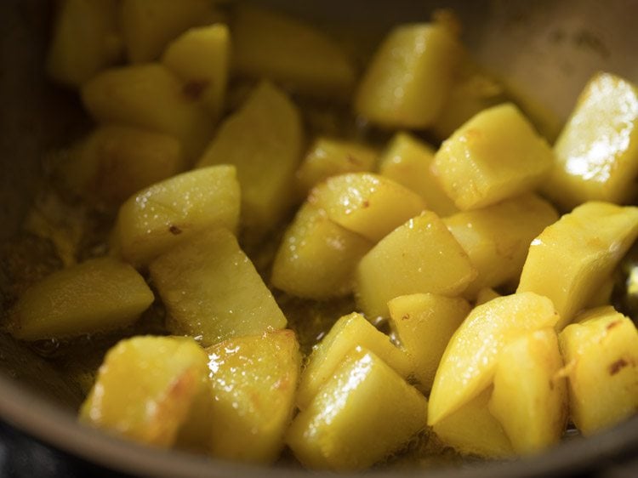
the golden potato piece at (260, 155) camera depth - 294 mm
the point at (490, 372) to the point at (240, 405) straight line - 46 mm
the point at (240, 405) depth value - 238 mm
the point at (490, 372) camera depth - 241 mm
measured distance the point at (133, 281) to the golden potato piece at (260, 155) - 46 mm
the point at (219, 242) depth - 272 mm
